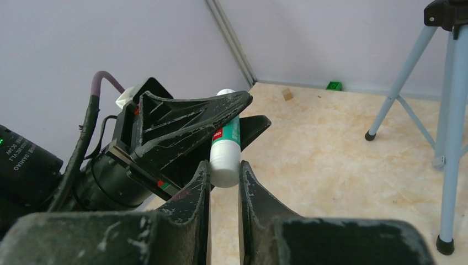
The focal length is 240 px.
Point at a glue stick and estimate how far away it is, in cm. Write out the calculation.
Pixel: (224, 154)
Edge pixels: (211, 151), (240, 151)
Size in the image = 240 - 211 = 29 px
Actual size ≈ 1.8 cm
Depth = focal length * actual size / size in the image = 240 * 1.8 / 29 = 14.9 cm
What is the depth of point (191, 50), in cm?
76.1
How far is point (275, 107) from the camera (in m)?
0.751
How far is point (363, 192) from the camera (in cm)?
45.4
